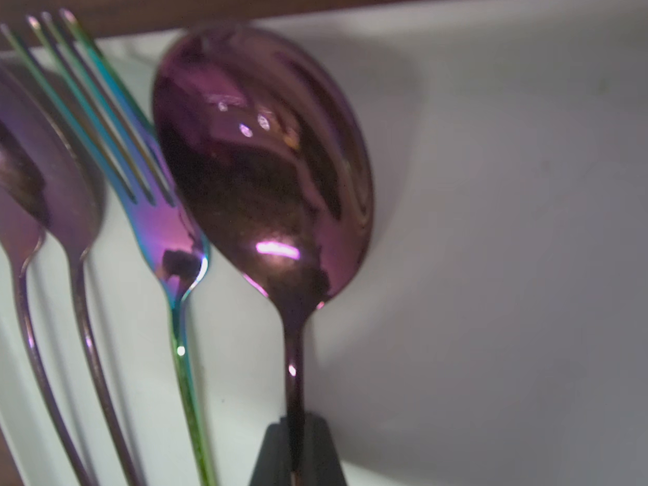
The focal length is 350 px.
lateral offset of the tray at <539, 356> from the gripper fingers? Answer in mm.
Estimate: 47 millimeters to the right.

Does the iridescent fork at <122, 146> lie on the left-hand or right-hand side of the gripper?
My answer: left.

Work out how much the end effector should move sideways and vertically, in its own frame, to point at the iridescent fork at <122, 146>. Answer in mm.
The gripper should go 35 millimeters to the left and 71 millimeters up.

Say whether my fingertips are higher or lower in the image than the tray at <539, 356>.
In the image, the fingertips appear lower than the tray at <539, 356>.

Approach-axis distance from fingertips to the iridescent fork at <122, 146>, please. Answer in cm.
Roughly 1.4 centimeters.

